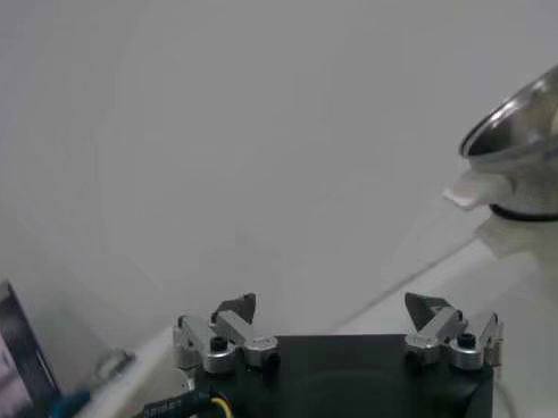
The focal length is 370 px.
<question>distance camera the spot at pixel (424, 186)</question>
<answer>26.5 inches or so.</answer>
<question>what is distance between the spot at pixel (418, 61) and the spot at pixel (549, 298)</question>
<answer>About 17.0 inches.</answer>
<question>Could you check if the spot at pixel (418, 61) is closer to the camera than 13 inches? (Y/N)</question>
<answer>N</answer>
